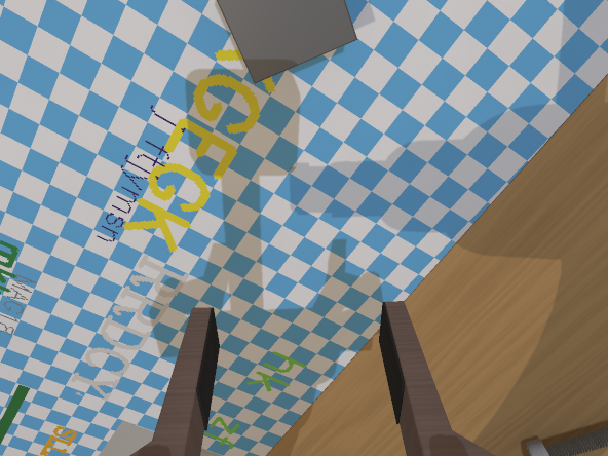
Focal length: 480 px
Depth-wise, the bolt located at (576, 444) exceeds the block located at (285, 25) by 5.4 inches.
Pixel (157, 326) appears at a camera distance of 9.6 inches.
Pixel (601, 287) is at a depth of 9.4 inches.
